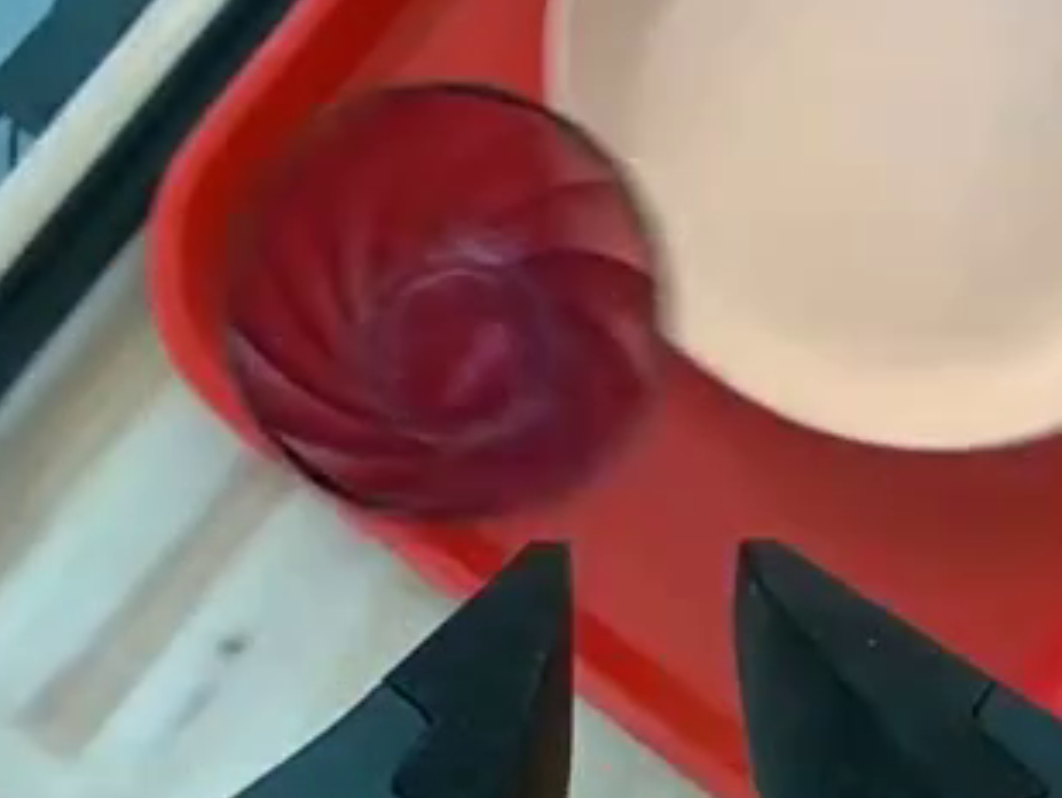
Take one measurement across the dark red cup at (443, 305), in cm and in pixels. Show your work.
Physical size: about 8.9 cm
Edge pixels: (443, 87), (443, 514)
Apparent size = 514 - 87 = 427 px
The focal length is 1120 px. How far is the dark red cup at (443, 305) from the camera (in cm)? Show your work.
Distance = focal length * physical size / apparent size = 1120 * 8.9 / 427 = 23.3 cm
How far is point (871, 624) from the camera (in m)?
0.086
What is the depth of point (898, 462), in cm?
39.4
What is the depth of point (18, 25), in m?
1.203
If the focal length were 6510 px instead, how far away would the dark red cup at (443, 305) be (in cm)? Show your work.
Distance = focal length * physical size / apparent size = 6510 * 8.9 / 427 = 135.7 cm
